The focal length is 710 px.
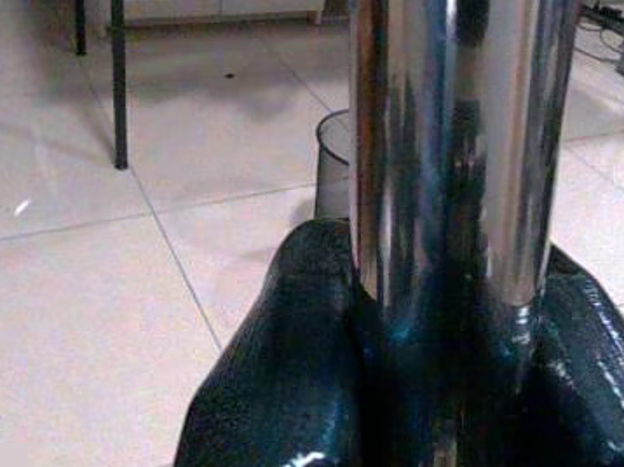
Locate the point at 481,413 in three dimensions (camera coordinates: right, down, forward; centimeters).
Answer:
(1.6, 1.7, 6.6)

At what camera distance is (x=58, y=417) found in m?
0.980

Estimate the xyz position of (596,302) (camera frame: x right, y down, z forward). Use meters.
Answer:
(0.029, 0.007, 0.072)

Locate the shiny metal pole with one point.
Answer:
[461,86]

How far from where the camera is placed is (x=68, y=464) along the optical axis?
0.929m

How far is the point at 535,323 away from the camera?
0.066 m

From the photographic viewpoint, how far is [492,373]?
6.4cm

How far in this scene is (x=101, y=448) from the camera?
0.946m

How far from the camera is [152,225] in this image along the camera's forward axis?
52.10 inches

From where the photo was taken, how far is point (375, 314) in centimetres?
6.5

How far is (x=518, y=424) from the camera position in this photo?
0.067 meters
